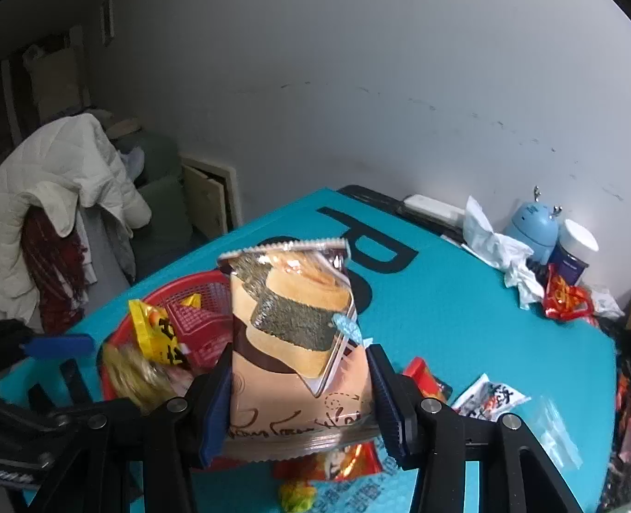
* **measured depth of the surface at x=365, y=265:** 359 millimetres
* **the surface at x=207, y=192 depth value:** 951 millimetres
* **depth to the surface at x=189, y=433:** 63 millimetres
